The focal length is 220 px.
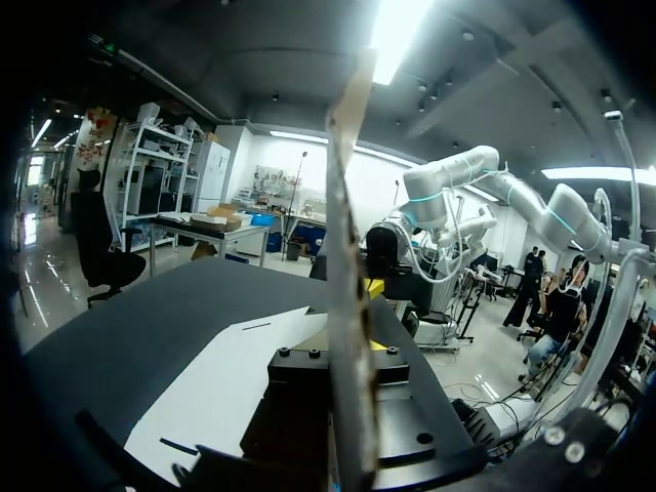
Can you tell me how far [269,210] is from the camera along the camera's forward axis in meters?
4.435

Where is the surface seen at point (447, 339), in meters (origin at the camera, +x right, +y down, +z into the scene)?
(1.002, 0.786, 1.672)

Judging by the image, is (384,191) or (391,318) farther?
(384,191)

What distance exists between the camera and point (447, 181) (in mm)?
514

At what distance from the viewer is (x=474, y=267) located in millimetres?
1932

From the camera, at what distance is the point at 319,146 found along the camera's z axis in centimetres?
454.7

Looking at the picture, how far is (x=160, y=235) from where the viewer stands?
2.435m

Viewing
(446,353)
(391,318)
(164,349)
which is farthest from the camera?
(446,353)

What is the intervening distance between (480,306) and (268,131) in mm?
5697

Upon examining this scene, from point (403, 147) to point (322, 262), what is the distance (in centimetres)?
417.8

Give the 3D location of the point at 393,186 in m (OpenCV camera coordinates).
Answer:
(1.309, -1.587, 4.786)

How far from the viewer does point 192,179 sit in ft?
9.559

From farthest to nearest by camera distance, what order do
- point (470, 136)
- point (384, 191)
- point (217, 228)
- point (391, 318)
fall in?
point (384, 191)
point (470, 136)
point (217, 228)
point (391, 318)

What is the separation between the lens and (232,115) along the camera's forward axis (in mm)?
3481

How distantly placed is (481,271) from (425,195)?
183.4cm

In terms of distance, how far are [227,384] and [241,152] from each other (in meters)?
4.917

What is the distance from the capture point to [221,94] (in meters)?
2.785

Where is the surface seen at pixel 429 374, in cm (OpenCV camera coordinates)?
(17.8, 23.3, 34.1)

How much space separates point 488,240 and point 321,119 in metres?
5.100

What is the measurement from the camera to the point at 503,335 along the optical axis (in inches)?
85.41

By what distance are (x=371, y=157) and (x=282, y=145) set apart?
210.7 centimetres

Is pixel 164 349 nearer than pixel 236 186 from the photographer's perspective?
Yes

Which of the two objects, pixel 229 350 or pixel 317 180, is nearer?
pixel 229 350
